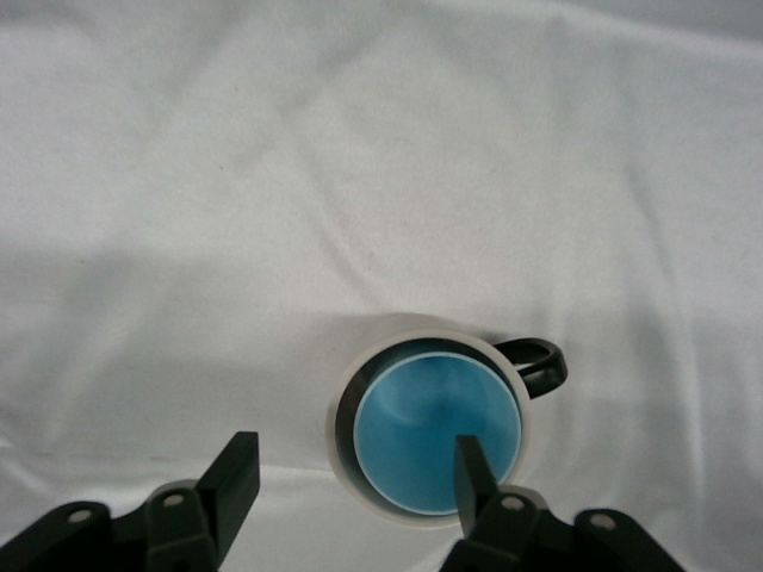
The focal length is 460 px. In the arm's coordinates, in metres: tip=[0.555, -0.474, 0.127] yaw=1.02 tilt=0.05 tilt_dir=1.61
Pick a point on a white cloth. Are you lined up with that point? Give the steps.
White cloth: pixel (358, 179)
Spot straight below the gripper: (358, 427)
Offset right in the image ≈ 0.001 m
Offset up in the image ≈ 0.122 m
Image right, in the arm's axes = (cos(yaw), sin(yaw)) = (cos(1.02), sin(1.02)) = (0.523, 0.852)
Image up, in the arm's axes = (-sin(yaw), cos(yaw)) = (-0.852, 0.523)
Move = offset right × image right + offset up × image up = 0.001 × (0.523, 0.852) + 0.122 × (-0.852, 0.523) = (-0.103, 0.065) m
New position = tip + move = (0.555, -0.474) + (-0.103, 0.065) = (0.452, -0.409) m
Distance to move = √((-0.103)² + 0.065²) = 0.122 m
Lined up (within 0.02 m)? 0.122 ≥ 0.02, so no
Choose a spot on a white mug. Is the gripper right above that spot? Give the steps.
White mug: pixel (343, 435)
Spot straight below the gripper: (358, 427)
Offset right in the image ≈ -0.007 m
Offset up in the image ≈ -0.006 m
Image right, in the arm's axes = (cos(yaw), sin(yaw)) = (cos(1.02), sin(1.02)) = (0.523, 0.852)
Image up, in the arm's axes = (-sin(yaw), cos(yaw)) = (-0.852, 0.523)
Move = offset right × image right + offset up × image up = -0.007 × (0.523, 0.852) + (-0.006) × (-0.852, 0.523) = (0.001, -0.009) m
New position = tip + move = (0.555, -0.474) + (0.001, -0.009) = (0.556, -0.483) m
Distance to move = √(0.001² + (-0.009)²) = 0.009 m
Lined up (within 0.02 m)? 0.009 < 0.02, so yes
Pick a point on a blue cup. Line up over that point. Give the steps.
Blue cup: pixel (429, 429)
Spot straight below the gripper: (358, 427)
Offset right in the image ≈ 0.038 m
Offset up in the image ≈ -0.019 m
Image right, in the arm's axes = (cos(yaw), sin(yaw)) = (cos(1.02), sin(1.02)) = (0.523, 0.852)
Image up, in the arm's axes = (-sin(yaw), cos(yaw)) = (-0.852, 0.523)
Move = offset right × image right + offset up × image up = 0.038 × (0.523, 0.852) + (-0.019) × (-0.852, 0.523) = (0.036, 0.022) m
New position = tip + move = (0.555, -0.474) + (0.036, 0.022) = (0.591, -0.452) m
Distance to move = √(0.036² + 0.022²) = 0.042 m
Lined up already (within 0.02 m)? 0.042 ≥ 0.02, so no
